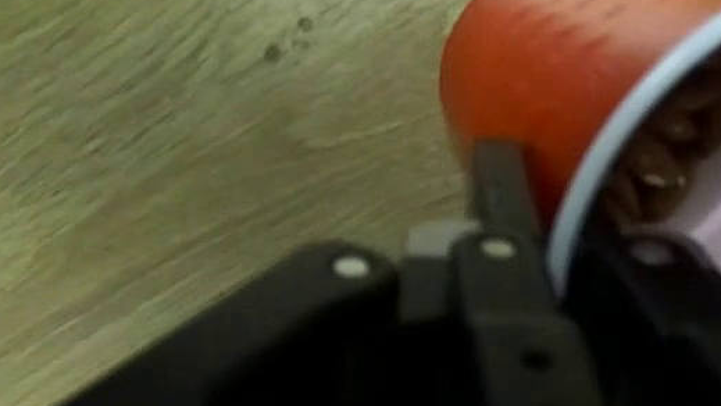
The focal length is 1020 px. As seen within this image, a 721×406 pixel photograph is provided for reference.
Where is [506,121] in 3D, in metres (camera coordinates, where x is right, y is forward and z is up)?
(0.025, 0.177, 0.014)

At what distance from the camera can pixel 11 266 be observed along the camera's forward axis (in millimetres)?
309

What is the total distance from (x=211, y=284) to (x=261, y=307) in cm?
19.6

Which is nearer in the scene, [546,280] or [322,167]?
[546,280]

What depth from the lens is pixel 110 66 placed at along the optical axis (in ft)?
0.949

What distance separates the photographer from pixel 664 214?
21.9 cm

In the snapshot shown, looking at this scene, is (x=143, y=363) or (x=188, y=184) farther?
(x=188, y=184)

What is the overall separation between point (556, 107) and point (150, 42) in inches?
6.31

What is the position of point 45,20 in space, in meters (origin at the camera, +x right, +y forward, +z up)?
(-0.091, 0.286, 0.052)

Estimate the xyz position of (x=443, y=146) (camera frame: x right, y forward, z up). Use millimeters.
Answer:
(24, 292, 16)

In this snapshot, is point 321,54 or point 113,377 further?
point 321,54

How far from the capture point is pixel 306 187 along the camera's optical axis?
11.74 inches

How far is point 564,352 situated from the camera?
0.335 feet

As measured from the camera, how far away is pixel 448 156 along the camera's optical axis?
0.961 feet

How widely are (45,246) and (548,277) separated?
21.6 centimetres

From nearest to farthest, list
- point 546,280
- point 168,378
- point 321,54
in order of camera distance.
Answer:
point 168,378, point 546,280, point 321,54

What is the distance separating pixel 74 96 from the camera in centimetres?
29.2

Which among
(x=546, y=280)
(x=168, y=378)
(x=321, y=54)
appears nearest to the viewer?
(x=168, y=378)

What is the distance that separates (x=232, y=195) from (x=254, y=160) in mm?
13

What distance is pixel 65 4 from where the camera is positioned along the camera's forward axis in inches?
11.19

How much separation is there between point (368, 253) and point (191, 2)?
176mm

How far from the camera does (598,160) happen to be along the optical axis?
0.138m

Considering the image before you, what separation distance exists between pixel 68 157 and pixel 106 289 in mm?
42
